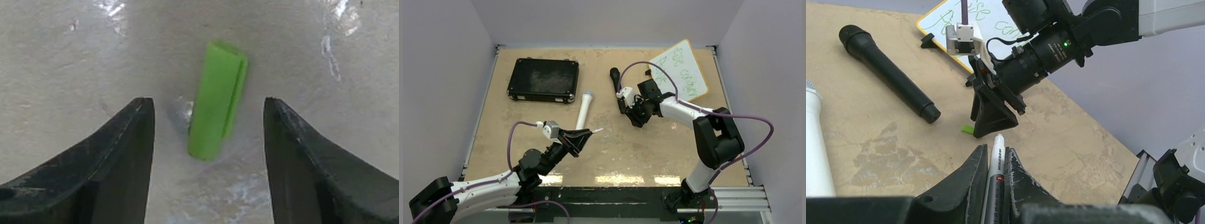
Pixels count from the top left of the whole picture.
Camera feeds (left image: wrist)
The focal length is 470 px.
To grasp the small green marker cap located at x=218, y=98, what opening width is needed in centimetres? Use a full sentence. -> Width-wise, the small green marker cap located at x=218, y=98 comes in at 1.4 cm.
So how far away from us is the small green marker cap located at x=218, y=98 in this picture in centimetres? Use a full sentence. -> The camera sees the small green marker cap located at x=218, y=98 at a depth of 15.6 cm.
